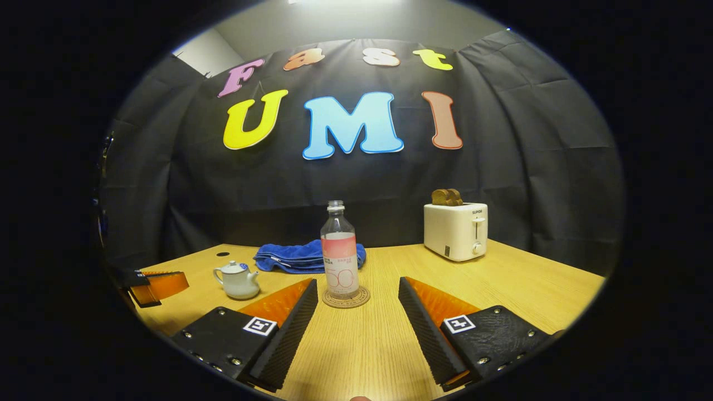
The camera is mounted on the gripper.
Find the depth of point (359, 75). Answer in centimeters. around 61.4 centimeters
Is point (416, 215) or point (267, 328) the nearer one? point (267, 328)
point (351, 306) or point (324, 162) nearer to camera point (351, 306)
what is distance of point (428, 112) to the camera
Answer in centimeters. around 59.6 centimeters
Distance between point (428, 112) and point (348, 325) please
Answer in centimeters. around 79.4 centimeters
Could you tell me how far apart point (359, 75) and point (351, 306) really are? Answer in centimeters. around 93.2 centimeters
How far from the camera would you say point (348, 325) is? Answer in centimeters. around 21.4 centimeters
